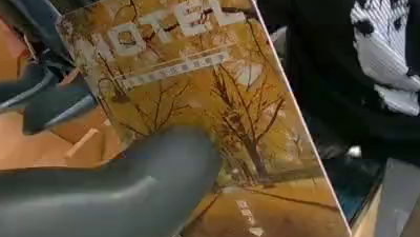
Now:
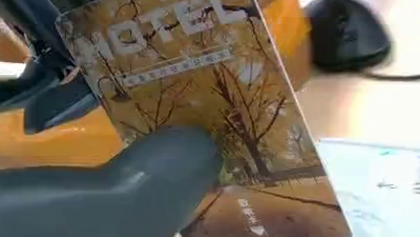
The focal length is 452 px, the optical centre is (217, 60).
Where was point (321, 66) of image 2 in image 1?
hidden
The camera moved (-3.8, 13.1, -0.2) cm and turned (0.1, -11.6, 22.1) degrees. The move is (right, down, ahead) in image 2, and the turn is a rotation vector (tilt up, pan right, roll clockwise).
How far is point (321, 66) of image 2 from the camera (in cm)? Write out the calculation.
Match in image 1: hidden, so can't triangulate
Depth ≈ 33.5 cm
